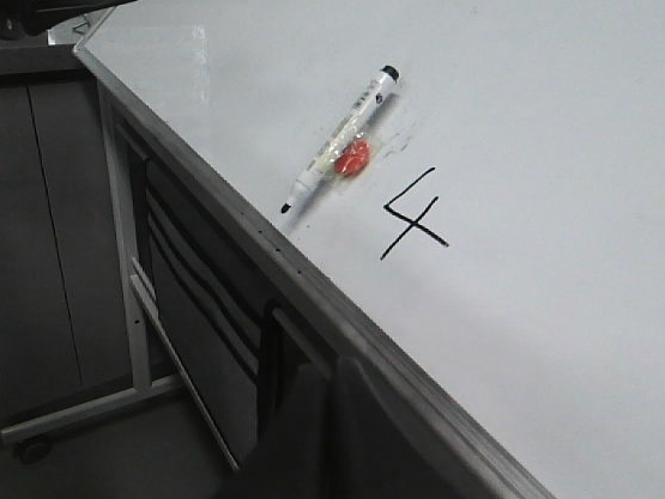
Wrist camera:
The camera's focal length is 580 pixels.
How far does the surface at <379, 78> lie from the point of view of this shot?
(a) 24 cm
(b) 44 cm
(b) 44 cm
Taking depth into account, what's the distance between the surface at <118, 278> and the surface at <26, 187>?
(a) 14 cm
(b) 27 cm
(b) 27 cm
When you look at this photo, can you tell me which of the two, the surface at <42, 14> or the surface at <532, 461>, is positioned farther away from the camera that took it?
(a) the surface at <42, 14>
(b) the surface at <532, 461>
(a) the surface at <42, 14>
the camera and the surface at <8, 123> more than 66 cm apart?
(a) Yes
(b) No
(a) Yes
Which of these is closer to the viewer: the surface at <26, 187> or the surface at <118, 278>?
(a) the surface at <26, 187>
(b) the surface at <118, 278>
(a) the surface at <26, 187>
